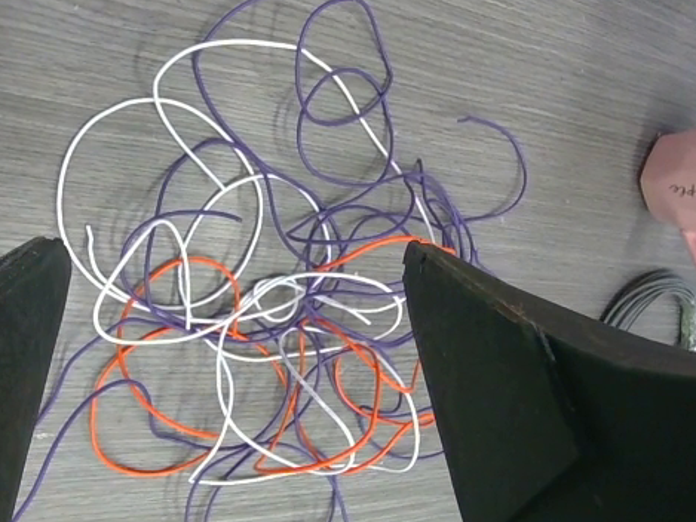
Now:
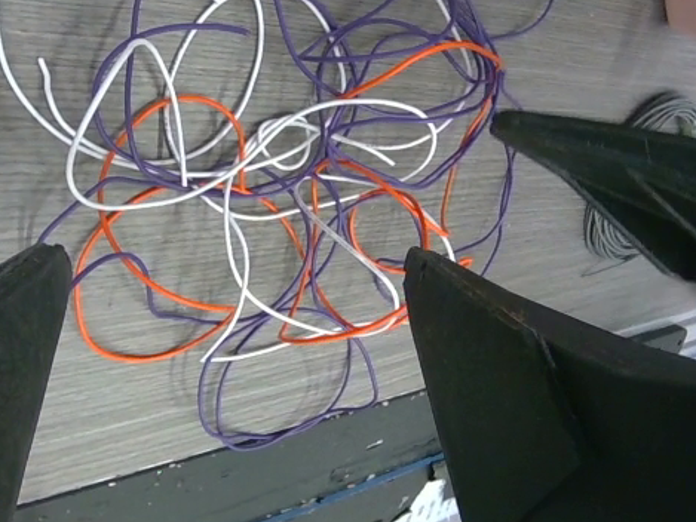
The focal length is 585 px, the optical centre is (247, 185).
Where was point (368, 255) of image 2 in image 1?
[352, 401]
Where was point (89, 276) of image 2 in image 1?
[104, 395]
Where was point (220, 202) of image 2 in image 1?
[216, 343]
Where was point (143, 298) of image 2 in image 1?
[146, 419]
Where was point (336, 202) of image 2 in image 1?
[316, 352]
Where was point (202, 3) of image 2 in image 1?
[214, 189]
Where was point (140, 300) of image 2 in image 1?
[144, 420]
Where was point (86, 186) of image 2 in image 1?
[110, 322]
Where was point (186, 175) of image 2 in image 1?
[190, 320]
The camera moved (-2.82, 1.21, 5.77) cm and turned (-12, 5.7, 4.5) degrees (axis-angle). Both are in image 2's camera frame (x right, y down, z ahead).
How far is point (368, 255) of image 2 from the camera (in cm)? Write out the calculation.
In image 1: (352, 401)
Lens distortion: small
With the camera's turn undone = (352, 401) rotated by (12, -5.7, -4.5) degrees = (300, 262)
Shift in x = 300 - 368 = -68 px
Pixels from centre = 300 - 247 = 53 px
Depth = (focal length * move right - pixels from centre * move ahead) / shift = (585 * (-2.82) - 53 * 5.77) / (-68) = (-1649.7 - 305.81) / (-68) = -1955.51 / (-68) = 28.8 cm
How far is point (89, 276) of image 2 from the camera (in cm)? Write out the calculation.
In image 1: (104, 395)
Lens distortion: small
With the camera's turn undone = (104, 395) rotated by (12, -5.7, -4.5) degrees = (62, 281)
Shift in x = 62 - 89 = -27 px
Pixels from centre = 62 - 247 = -185 px
Depth = (focal length * move right - pixels from centre * move ahead) / shift = (585 * (-2.82) - (-185) * 5.77) / (-27) = (-1649.7 - (-1067.45)) / (-27) = -582.25 / (-27) = 21.6 cm
